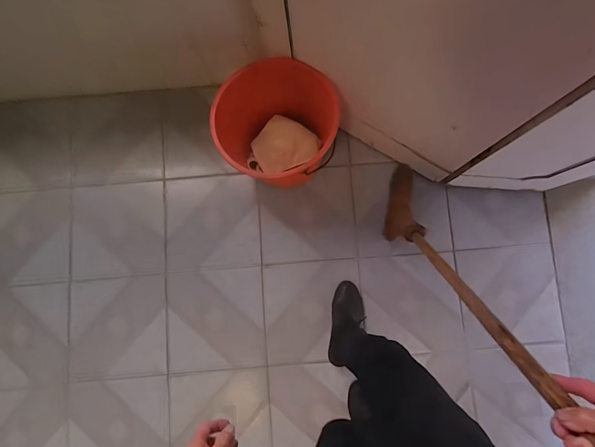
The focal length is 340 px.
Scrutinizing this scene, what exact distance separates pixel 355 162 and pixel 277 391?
77.3cm

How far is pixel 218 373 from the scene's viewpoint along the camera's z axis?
1.098m

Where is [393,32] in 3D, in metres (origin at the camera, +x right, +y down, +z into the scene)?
(0.244, -0.479, 0.848)

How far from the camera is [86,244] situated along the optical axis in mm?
1178

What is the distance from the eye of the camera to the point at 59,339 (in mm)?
1118

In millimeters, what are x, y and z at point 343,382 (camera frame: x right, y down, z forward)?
(147, 493, 1058)

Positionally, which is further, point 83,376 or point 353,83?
point 83,376

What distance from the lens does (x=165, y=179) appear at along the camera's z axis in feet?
3.898

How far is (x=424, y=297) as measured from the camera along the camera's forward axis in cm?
106.7

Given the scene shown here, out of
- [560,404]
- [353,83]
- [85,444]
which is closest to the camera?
[560,404]

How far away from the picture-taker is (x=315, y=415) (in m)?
1.054

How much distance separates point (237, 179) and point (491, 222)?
0.857 meters

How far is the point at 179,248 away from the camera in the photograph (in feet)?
3.788

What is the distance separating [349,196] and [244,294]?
46.8 centimetres

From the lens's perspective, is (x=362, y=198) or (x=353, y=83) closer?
(x=353, y=83)

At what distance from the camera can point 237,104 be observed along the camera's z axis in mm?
946

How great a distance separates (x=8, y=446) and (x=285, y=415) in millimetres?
880

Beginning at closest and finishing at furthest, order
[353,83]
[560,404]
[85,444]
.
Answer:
1. [560,404]
2. [353,83]
3. [85,444]

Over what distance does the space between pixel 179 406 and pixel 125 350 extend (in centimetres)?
24.7

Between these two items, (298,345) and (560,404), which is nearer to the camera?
(560,404)

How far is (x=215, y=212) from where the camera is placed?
1154 mm

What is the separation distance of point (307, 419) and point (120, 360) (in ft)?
2.009

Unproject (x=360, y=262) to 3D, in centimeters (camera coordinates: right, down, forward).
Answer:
(20.6, 12.5, 110.0)
